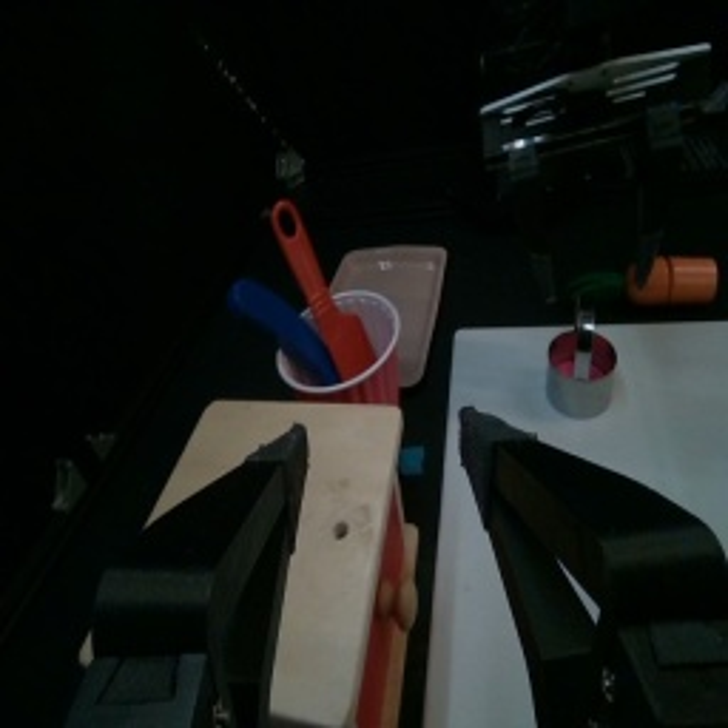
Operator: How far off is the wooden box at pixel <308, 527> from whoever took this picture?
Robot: Approx. 24.3 cm
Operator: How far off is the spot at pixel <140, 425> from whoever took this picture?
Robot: Approx. 48.9 cm
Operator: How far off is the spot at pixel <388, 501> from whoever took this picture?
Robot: Approx. 24.5 cm
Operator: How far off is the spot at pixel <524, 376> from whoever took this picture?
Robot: Approx. 40.2 cm
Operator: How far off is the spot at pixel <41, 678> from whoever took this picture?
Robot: Approx. 33.5 cm
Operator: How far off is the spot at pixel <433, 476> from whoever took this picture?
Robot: Approx. 36.1 cm
